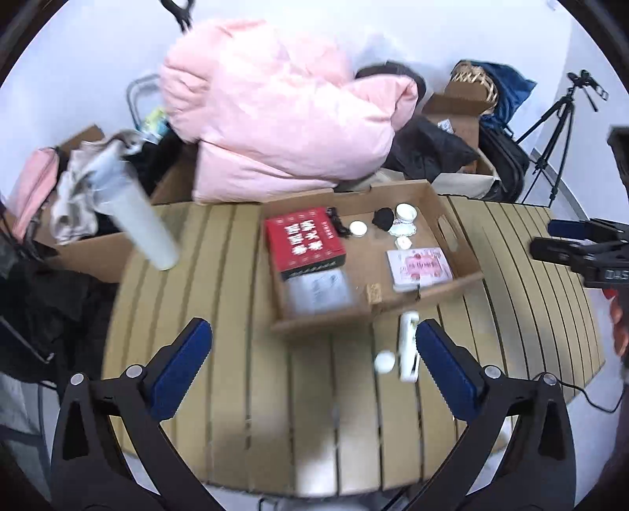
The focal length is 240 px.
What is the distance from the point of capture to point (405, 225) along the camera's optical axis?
432 millimetres

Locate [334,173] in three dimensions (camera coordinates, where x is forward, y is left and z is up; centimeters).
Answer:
(42.1, -3.9, 13.9)

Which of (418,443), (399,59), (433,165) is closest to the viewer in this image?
(418,443)

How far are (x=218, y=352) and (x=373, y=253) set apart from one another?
29.2 centimetres

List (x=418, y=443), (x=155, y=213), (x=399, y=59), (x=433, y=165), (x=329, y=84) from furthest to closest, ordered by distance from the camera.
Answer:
(x=399, y=59)
(x=433, y=165)
(x=329, y=84)
(x=155, y=213)
(x=418, y=443)

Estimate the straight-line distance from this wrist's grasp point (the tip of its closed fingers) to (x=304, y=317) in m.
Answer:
0.172

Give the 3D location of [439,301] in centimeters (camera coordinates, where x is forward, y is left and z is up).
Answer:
(33.4, -19.8, -8.0)

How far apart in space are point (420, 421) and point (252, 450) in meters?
0.232

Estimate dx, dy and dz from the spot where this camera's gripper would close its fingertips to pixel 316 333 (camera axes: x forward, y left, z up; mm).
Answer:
(197, -6, -84)

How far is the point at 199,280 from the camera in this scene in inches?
14.93

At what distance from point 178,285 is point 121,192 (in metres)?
0.192

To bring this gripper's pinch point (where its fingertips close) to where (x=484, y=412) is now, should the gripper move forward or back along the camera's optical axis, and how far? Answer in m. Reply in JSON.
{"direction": "back", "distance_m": 0.086}

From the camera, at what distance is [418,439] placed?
0.761 feet

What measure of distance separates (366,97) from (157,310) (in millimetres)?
580

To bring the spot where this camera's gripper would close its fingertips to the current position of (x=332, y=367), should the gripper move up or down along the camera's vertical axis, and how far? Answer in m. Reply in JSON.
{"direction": "down", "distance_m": 0.126}

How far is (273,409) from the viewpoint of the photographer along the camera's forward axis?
269 millimetres

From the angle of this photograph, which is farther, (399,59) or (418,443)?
(399,59)

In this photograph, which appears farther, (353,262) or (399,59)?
(399,59)

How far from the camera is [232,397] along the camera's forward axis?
0.908 feet

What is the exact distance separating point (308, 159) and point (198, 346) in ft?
1.180

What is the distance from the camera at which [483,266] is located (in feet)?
1.248

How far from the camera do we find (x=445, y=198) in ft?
1.567

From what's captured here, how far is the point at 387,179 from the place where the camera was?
496mm

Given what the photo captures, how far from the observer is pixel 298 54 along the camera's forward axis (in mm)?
531

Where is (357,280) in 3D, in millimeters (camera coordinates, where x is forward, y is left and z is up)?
(371, -70, -48)

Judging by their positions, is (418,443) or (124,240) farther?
(124,240)
